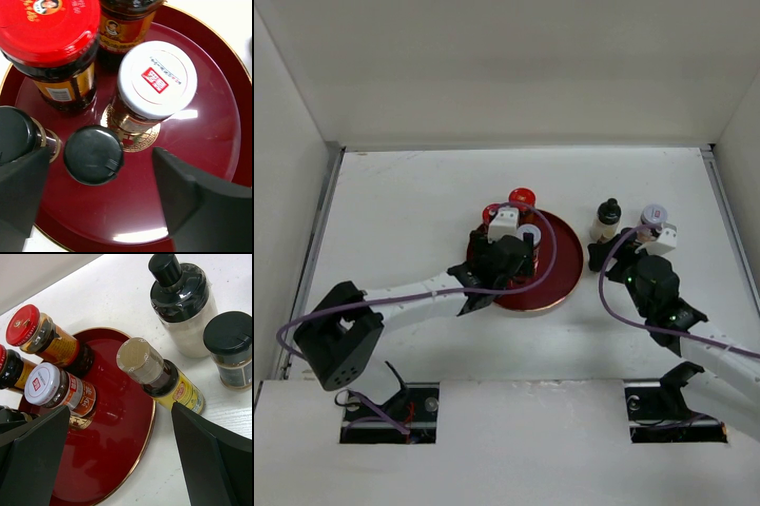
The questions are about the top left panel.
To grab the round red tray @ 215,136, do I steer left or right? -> right
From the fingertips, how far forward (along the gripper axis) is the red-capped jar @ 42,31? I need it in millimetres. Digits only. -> 32
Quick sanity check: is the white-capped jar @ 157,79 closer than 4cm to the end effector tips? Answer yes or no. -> no
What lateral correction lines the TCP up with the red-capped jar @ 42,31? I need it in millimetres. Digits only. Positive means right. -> -31
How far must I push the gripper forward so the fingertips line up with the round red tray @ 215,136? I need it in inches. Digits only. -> 2.8
